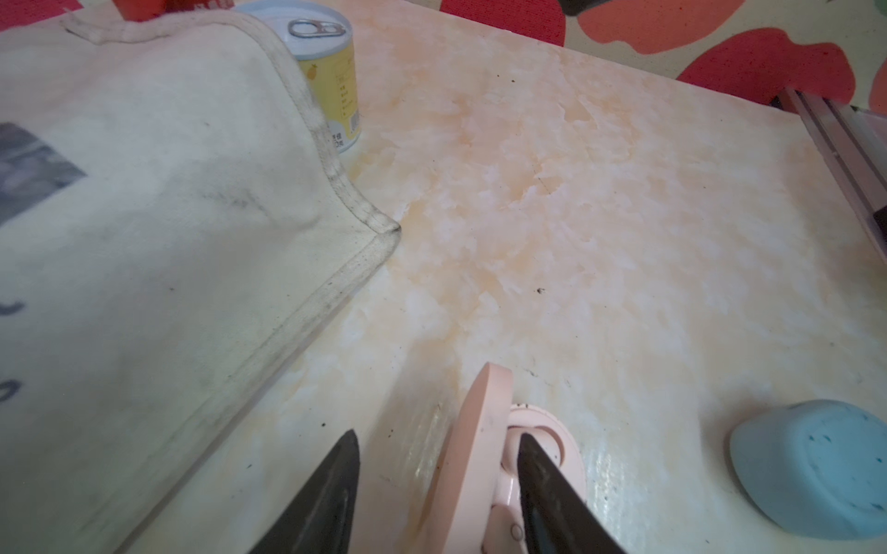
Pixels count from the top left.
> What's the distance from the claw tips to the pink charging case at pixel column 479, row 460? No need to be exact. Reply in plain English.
The pink charging case at pixel column 479, row 460 lies roughly 18 mm from the fingertips.
